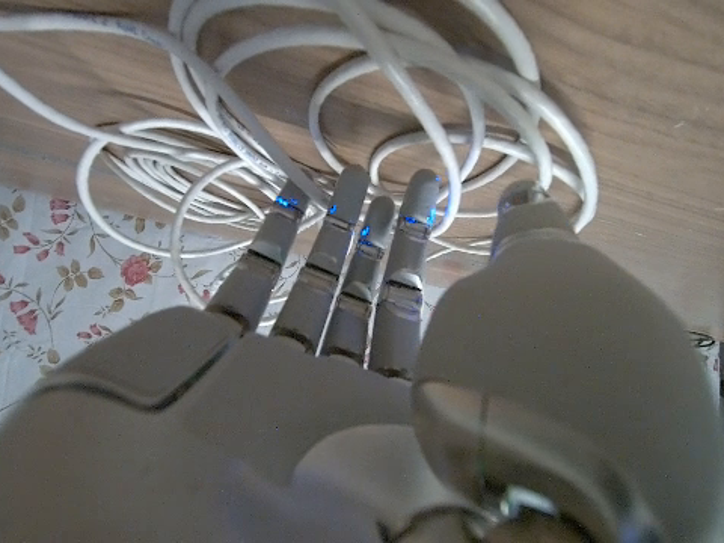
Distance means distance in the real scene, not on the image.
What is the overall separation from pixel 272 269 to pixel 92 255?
0.64 m

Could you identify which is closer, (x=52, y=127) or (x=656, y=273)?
(x=52, y=127)

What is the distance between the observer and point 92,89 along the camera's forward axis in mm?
190

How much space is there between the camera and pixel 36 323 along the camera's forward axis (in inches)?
21.92

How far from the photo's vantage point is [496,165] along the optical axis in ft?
0.60

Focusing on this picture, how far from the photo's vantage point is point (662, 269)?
0.31 meters

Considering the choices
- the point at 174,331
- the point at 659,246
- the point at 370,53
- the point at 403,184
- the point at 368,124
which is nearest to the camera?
the point at 174,331

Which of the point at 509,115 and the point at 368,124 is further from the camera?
the point at 368,124

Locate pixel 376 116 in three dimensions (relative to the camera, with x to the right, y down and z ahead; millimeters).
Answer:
(7, -69, 164)

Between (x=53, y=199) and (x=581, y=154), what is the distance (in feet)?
2.48

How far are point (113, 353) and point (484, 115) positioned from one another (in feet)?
0.49

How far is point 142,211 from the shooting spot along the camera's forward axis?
1.701ft

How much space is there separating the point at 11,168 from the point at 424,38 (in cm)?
53.7

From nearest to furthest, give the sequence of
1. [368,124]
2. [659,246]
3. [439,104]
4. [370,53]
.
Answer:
[370,53], [439,104], [368,124], [659,246]

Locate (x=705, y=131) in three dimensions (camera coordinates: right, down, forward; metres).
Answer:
(0.133, -0.050, 0.134)

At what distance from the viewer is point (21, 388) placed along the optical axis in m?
0.55

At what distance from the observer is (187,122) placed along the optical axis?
19.4 centimetres

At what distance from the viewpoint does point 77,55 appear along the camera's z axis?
0.16 metres

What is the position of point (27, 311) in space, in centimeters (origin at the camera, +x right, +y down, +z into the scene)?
(-56.3, 6.3, 55.5)

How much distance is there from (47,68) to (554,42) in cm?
23.8

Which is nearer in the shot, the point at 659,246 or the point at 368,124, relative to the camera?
the point at 368,124

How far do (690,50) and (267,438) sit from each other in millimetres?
151

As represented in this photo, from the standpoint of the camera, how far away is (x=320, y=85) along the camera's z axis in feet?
0.48
